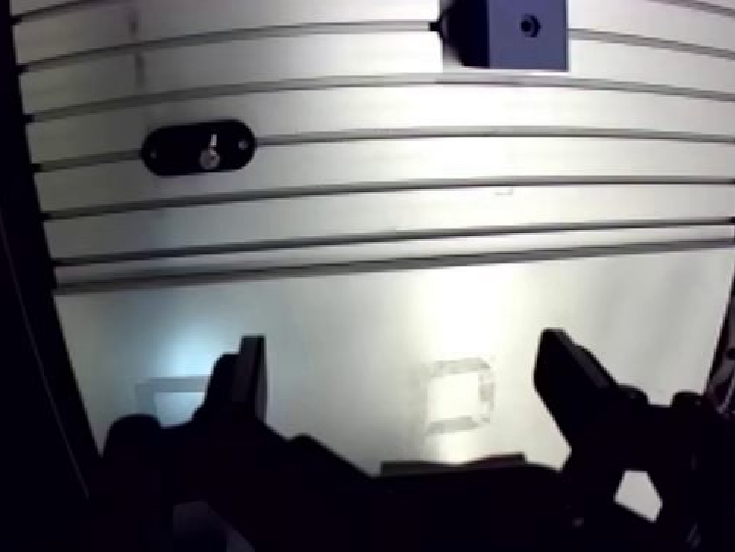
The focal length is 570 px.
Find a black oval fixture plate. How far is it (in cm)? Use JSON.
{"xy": [207, 146], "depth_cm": 48.5}
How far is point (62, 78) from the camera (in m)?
0.468
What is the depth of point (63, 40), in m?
0.454
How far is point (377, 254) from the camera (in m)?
0.547
